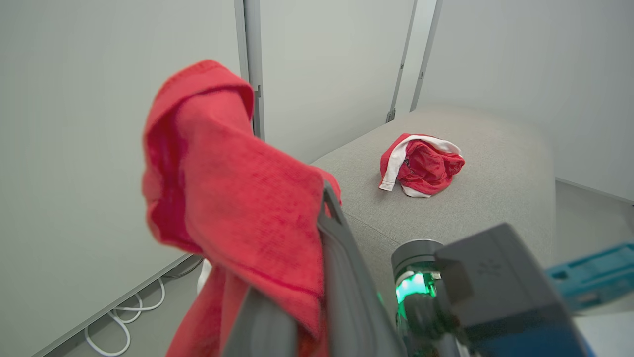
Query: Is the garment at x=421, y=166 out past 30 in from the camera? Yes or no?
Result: No
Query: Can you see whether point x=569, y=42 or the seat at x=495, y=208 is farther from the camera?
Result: point x=569, y=42
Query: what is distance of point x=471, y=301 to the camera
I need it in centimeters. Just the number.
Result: 6.3
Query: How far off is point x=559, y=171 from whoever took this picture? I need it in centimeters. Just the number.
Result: 107.8
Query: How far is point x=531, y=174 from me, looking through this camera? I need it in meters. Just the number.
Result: 0.606
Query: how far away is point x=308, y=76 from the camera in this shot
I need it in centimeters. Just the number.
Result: 84.6
